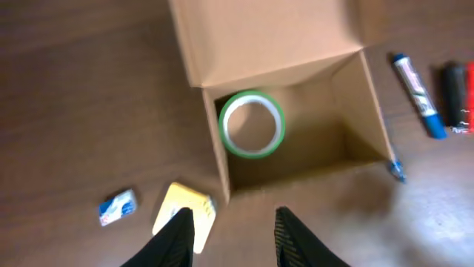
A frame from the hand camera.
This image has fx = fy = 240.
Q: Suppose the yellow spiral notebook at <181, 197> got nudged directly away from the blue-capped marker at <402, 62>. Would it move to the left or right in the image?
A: left
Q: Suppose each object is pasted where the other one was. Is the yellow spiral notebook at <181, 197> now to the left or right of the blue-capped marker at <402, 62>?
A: right
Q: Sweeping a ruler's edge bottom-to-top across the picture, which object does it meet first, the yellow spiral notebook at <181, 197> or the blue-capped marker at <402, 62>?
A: the yellow spiral notebook
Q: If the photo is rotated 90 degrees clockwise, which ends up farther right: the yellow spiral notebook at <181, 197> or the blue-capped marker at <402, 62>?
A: the blue-capped marker
